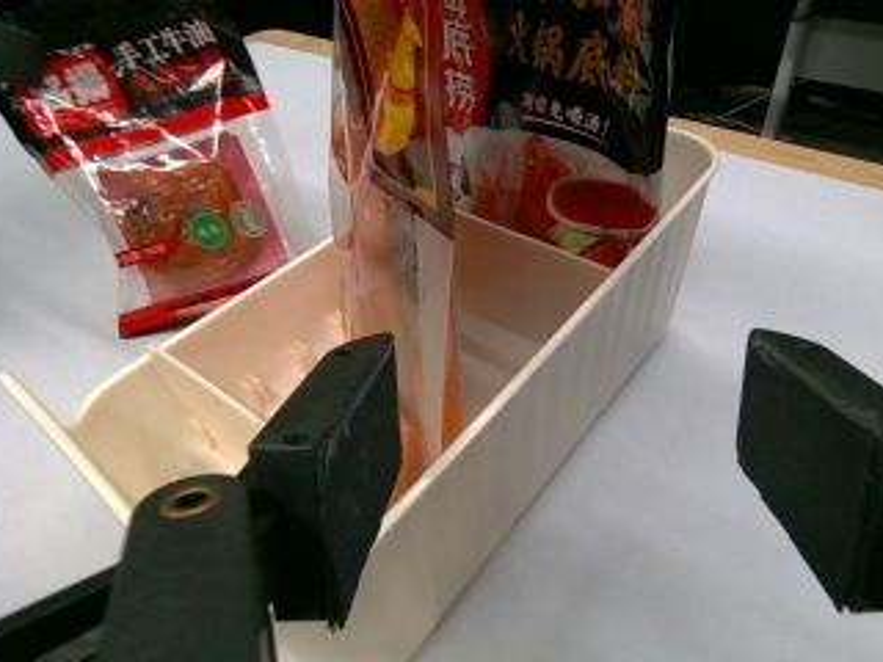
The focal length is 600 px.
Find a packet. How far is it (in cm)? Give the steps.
Location: (144, 131)
Edges: (64, 186), (259, 83)
Size in pixels = √((259 - 64)² + (186 - 83)²) = 221 px
Actual size ≈ 10.3 cm
Depth = focal length · actual size / size in pixels = 600 · 10.3 / 221 = 28.0 cm
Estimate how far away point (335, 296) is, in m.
0.28
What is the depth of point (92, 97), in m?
0.28
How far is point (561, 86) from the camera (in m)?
0.21
